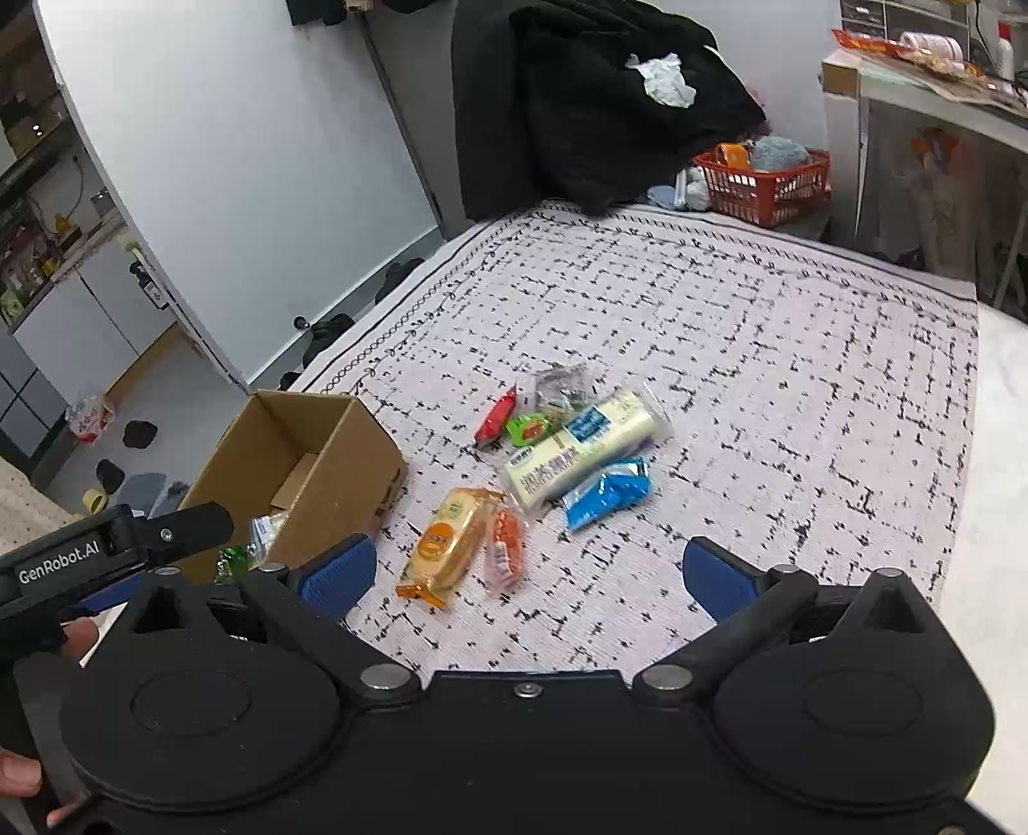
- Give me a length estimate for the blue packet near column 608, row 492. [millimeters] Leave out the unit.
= 62
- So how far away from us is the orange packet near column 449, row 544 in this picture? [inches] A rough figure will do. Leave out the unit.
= 12
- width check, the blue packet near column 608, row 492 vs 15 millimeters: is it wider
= Yes.
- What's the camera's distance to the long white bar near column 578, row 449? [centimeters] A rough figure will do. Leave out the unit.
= 33
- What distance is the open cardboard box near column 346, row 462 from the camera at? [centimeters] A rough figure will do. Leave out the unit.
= 33
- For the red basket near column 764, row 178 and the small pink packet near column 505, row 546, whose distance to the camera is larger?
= red basket
